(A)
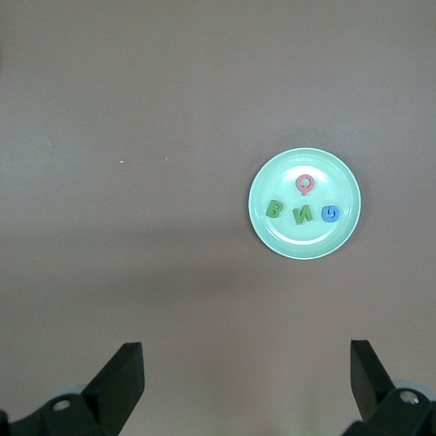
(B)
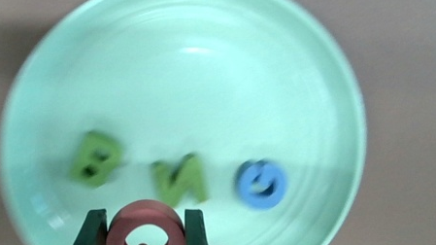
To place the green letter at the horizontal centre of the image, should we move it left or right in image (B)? right
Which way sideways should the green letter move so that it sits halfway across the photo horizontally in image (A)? left
